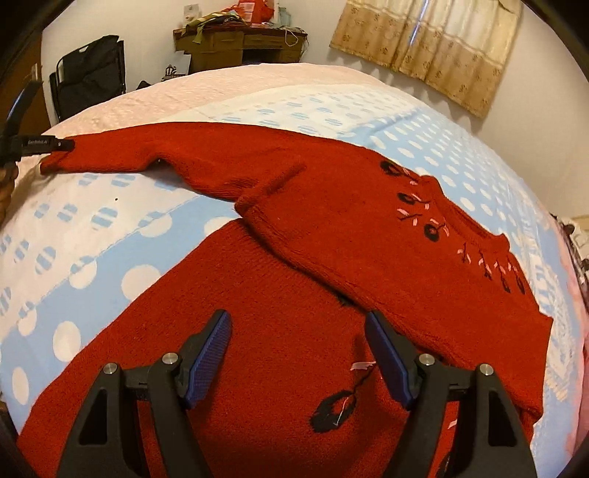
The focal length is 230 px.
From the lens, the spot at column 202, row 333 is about 3.4 inches away.
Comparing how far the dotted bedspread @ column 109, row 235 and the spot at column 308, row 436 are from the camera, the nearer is the spot at column 308, row 436.
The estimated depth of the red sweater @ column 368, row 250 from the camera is 6.7 inches.
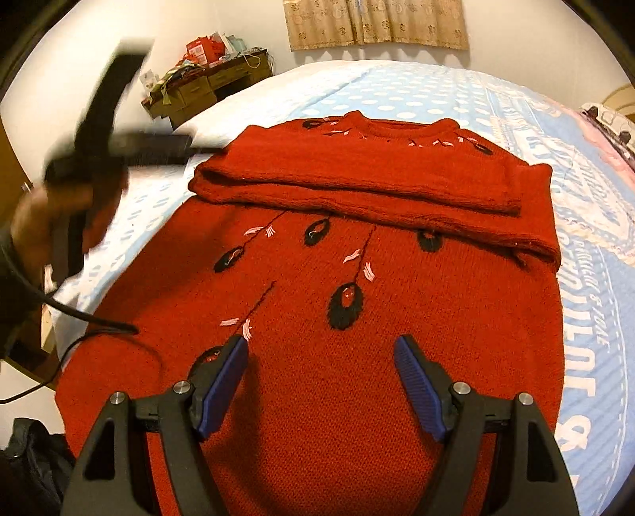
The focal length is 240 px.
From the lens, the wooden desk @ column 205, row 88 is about 52.6 inches away.
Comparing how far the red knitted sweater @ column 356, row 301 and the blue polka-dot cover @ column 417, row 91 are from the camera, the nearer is the red knitted sweater.
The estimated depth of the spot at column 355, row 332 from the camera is 4.7 inches.
